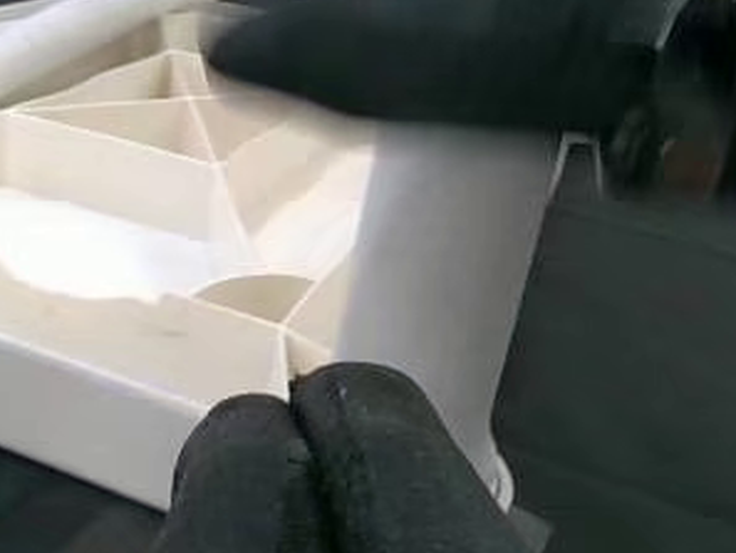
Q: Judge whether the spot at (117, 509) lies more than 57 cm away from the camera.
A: no
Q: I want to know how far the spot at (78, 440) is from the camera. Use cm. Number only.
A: 23.8
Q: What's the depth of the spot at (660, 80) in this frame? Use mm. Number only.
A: 156
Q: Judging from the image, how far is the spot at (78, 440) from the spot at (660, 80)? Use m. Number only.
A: 0.157
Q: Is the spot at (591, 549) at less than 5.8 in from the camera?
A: no
